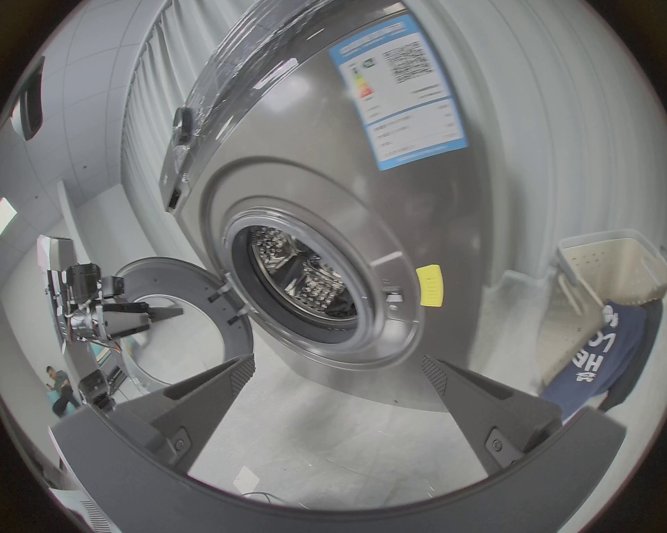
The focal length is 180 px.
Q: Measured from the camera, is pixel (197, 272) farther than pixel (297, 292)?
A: Nope
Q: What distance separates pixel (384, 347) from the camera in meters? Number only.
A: 0.280
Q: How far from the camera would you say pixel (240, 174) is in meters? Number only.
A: 0.202
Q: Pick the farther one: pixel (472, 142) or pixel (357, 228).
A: pixel (357, 228)
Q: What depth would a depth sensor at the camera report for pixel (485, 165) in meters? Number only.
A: 0.094
